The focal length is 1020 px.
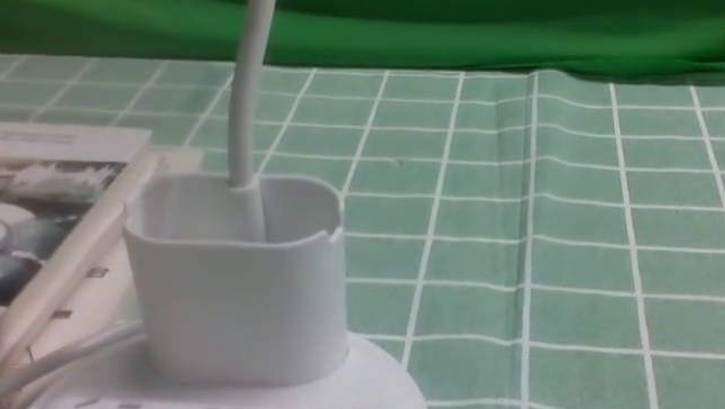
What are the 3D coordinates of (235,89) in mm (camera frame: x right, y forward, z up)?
(-40, 331, 37)

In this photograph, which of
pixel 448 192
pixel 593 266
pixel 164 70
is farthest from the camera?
pixel 164 70

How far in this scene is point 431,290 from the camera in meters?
0.451

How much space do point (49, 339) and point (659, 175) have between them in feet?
1.027

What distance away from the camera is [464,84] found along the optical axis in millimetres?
654

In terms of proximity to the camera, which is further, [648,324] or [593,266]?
[593,266]

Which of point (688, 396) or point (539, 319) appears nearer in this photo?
point (688, 396)

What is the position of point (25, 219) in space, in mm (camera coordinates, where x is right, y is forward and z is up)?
(-141, 442, -7)

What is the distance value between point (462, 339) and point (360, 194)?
13.8 cm

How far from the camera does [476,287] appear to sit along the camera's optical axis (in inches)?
17.74

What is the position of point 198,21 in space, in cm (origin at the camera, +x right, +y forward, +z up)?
(-10.9, 69.7, 12.2)

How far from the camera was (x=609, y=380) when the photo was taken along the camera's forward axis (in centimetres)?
38.8

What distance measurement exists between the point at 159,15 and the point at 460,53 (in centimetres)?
20.2

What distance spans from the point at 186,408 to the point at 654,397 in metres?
0.174

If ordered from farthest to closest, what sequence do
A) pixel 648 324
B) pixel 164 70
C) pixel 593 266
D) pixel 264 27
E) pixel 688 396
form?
pixel 164 70 > pixel 593 266 > pixel 648 324 > pixel 688 396 > pixel 264 27

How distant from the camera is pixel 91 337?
1.309 feet

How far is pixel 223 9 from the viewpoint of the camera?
700mm

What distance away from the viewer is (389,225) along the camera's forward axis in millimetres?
502

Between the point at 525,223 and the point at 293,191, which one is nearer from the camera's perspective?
the point at 293,191

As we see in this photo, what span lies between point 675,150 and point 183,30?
1.097 ft

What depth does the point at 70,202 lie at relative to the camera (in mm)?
455

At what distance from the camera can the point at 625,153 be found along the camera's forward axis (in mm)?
559

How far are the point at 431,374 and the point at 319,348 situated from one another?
7.2 cm
